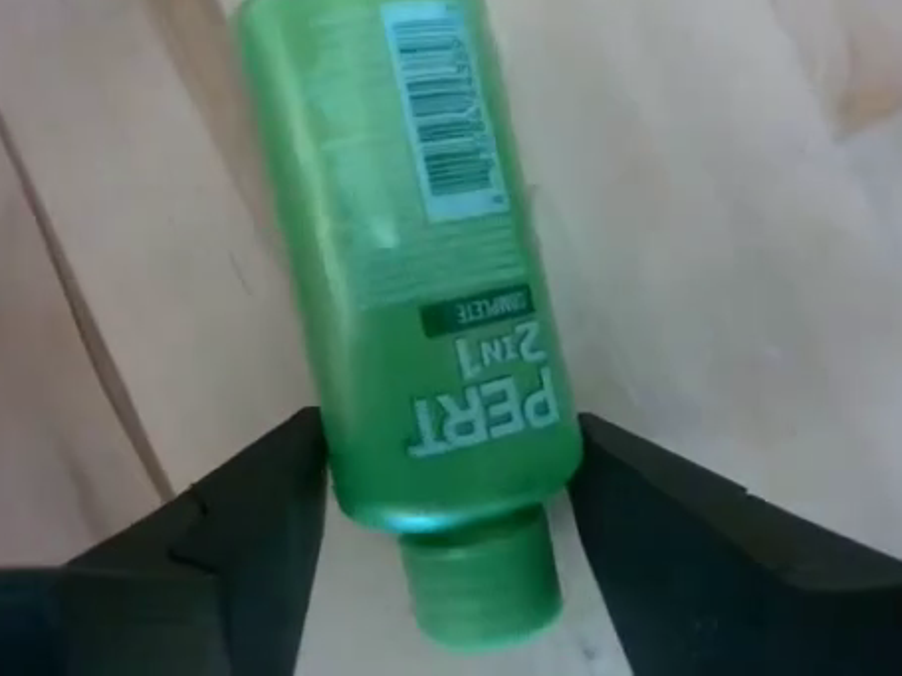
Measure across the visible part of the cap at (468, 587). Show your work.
Real span ~ 2.0 cm
Edges: (413, 600), (553, 568)
Span in the image = sqrt((553 - 413)**2 + (600 - 568)**2) = 144 px
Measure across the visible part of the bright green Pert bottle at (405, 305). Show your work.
Real span ~ 3.4 cm
Edges: (303, 328), (543, 275)
Span in the image = sqrt((543 - 303)**2 + (328 - 275)**2) = 246 px
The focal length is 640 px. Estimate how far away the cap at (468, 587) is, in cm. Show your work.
Distance from the camera = focal length * real span / span in the image = 640 * 2.0 / 144 = 8.9 cm
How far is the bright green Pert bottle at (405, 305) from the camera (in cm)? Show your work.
Distance from the camera = focal length * real span / span in the image = 640 * 3.4 / 246 = 8.8 cm
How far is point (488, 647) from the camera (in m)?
0.087
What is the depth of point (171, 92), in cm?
11.2
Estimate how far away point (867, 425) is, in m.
0.110
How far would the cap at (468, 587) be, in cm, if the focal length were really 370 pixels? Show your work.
Distance from the camera = focal length * real span / span in the image = 370 * 2.0 / 144 = 5.1 cm
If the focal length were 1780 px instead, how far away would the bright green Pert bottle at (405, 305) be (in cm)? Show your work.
Distance from the camera = focal length * real span / span in the image = 1780 * 3.4 / 246 = 24.6 cm
